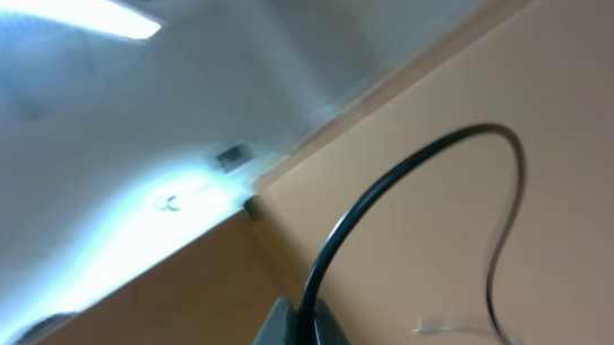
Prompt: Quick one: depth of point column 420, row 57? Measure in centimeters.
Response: 52.2

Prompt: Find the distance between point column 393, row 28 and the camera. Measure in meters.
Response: 2.607

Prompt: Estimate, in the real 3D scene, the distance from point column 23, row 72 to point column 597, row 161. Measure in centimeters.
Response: 277.1

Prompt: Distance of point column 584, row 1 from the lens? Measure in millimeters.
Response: 359

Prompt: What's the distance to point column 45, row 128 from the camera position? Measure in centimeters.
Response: 215.9

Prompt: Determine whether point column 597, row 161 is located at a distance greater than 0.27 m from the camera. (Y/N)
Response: Y

